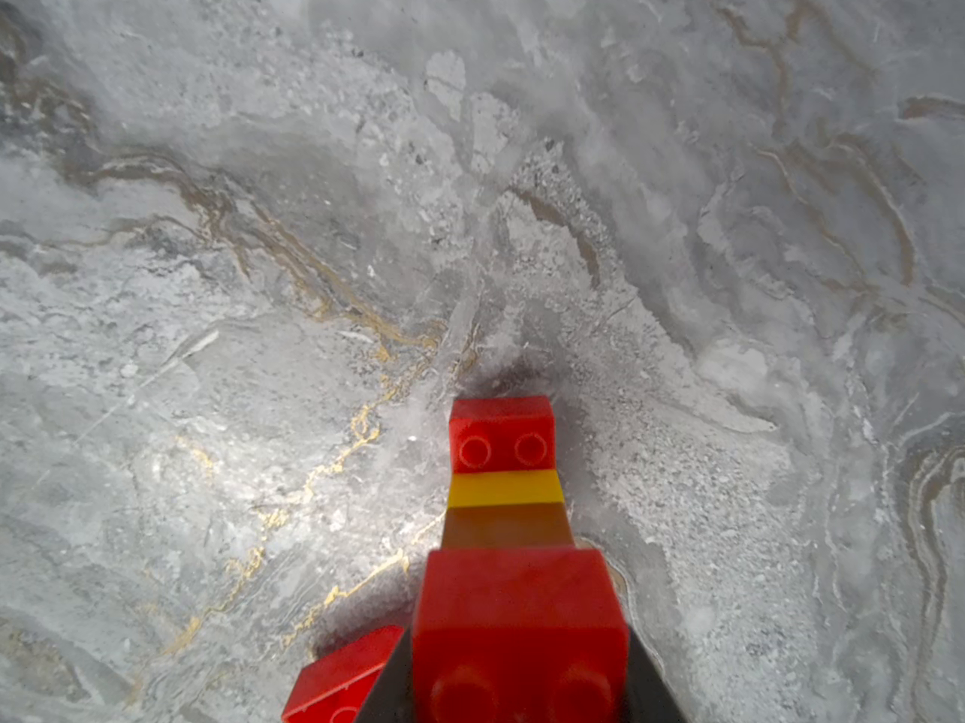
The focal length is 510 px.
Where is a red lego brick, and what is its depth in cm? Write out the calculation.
Location: (501, 431)
Edges: (450, 437), (554, 432)
Span in pixels = sqrt((554 - 450)**2 + (437 - 432)**2) = 104 px
Physical span ~ 2.6 cm
Depth = focal length * physical span / span in pixels = 510 * 2.6 / 104 = 12.8 cm
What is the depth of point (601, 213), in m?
0.13
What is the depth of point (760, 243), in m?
0.14
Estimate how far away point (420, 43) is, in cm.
12.1
